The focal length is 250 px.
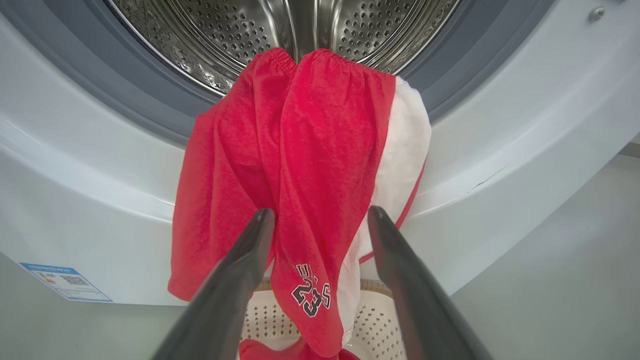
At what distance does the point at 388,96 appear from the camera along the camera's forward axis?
0.167 metres

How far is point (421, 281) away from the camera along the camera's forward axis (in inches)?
2.58

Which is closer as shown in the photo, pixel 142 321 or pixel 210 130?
pixel 210 130

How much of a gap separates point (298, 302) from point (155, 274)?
0.236 m

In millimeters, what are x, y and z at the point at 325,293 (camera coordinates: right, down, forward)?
(6, 86, 172)

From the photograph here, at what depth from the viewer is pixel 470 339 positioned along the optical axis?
5.1 cm

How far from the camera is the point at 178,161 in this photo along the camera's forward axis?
0.210m

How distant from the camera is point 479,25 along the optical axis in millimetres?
152

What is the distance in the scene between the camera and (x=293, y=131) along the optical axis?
163 millimetres

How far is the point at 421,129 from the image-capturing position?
0.171 metres

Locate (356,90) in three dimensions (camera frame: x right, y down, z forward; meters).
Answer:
(0.027, -0.057, 0.171)

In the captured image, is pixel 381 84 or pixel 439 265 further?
pixel 439 265

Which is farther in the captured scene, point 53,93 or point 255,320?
point 255,320

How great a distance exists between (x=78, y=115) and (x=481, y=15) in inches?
11.49

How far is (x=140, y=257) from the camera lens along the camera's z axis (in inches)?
10.82

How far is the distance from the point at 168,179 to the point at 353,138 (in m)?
0.170

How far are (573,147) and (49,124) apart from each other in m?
0.410

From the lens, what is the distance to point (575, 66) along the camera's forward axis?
0.158 meters

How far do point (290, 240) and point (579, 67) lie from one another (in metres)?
0.231

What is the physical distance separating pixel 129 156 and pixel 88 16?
108 millimetres

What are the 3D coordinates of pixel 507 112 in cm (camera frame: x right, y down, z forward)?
(14.5, -4.6, 18.2)
